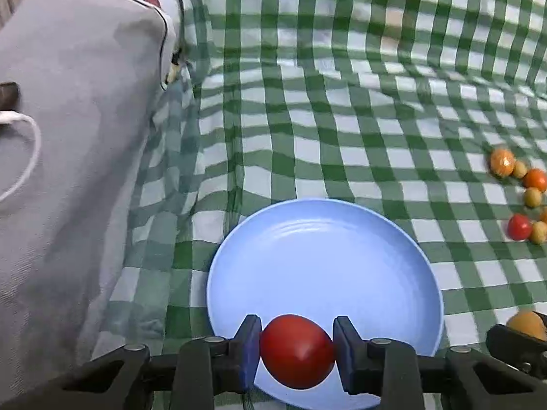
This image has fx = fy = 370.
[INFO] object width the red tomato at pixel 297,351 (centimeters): 3.0
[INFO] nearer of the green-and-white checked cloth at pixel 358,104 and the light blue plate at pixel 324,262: light blue plate
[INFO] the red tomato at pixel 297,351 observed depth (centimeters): 13.1
